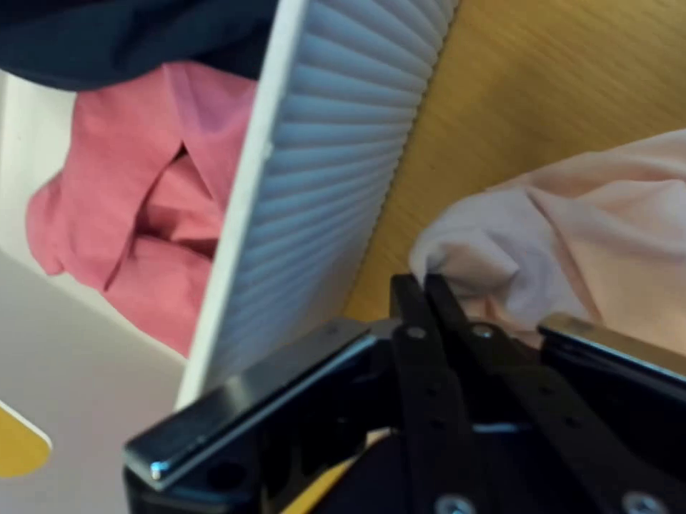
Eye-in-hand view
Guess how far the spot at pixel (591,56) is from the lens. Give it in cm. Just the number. 22.0
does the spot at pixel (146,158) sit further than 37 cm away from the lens no
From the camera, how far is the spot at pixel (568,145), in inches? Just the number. 9.0
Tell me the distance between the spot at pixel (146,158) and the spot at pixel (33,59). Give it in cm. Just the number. 5.8
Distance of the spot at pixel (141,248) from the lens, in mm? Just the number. 239
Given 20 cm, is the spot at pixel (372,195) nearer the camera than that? no
